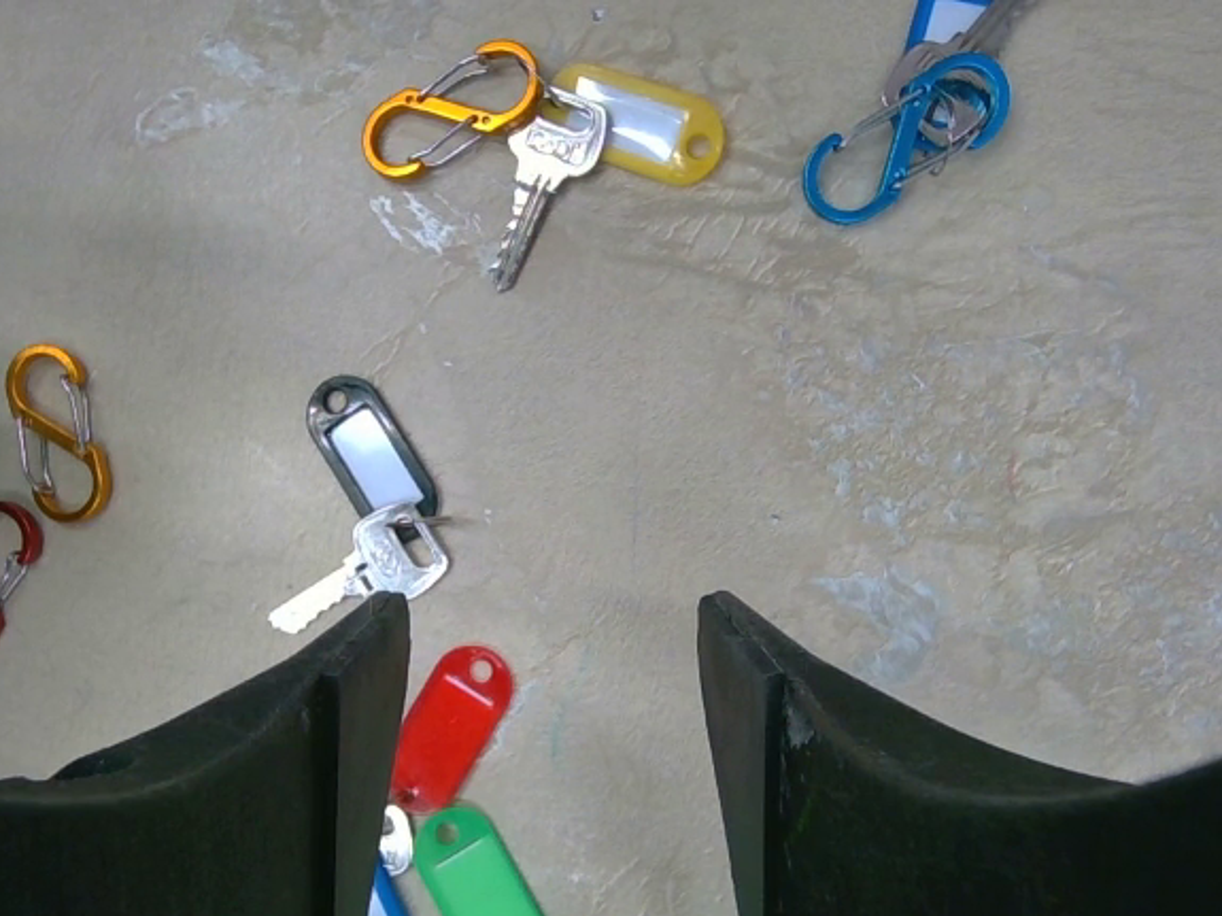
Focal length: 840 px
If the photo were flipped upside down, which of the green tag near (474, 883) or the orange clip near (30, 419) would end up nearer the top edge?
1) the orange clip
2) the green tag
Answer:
2
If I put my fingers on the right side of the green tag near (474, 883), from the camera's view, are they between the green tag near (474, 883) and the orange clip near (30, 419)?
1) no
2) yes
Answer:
1
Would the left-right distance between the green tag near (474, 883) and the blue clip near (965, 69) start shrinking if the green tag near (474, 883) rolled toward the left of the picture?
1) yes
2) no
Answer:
2
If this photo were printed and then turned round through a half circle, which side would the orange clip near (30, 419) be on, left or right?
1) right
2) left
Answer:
1
